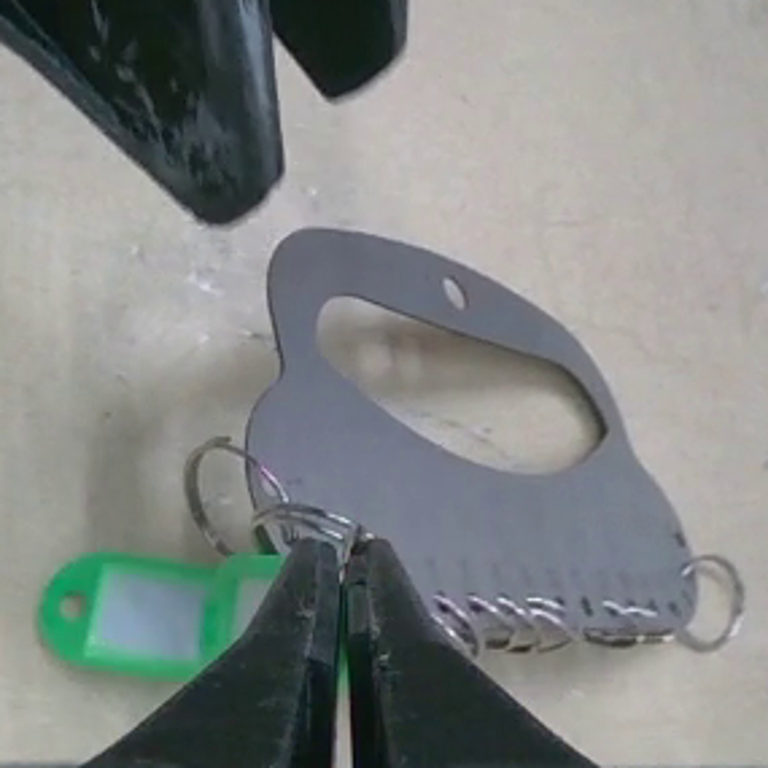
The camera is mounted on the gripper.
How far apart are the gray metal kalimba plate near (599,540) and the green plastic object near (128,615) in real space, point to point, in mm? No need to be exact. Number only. 106
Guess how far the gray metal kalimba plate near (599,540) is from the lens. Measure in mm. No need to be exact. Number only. 260
